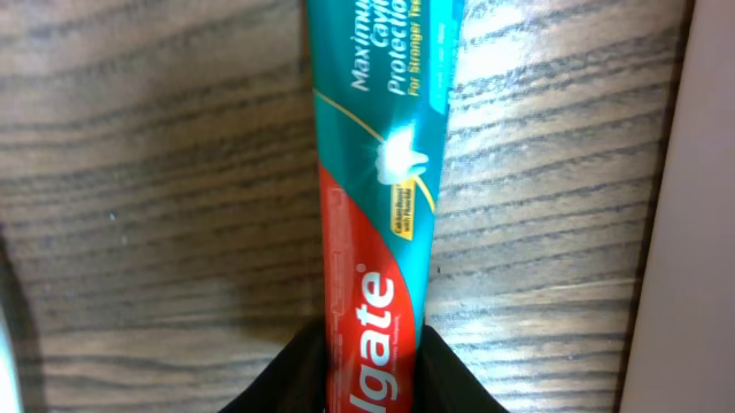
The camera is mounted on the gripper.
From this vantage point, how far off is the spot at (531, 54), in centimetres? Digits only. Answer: 8.1
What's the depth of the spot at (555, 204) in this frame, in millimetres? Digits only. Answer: 92
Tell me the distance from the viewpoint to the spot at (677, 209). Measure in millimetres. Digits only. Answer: 85
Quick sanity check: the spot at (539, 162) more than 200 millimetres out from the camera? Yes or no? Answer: no
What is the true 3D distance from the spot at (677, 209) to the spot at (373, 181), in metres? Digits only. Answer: 0.071
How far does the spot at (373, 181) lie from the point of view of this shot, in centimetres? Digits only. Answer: 7.2
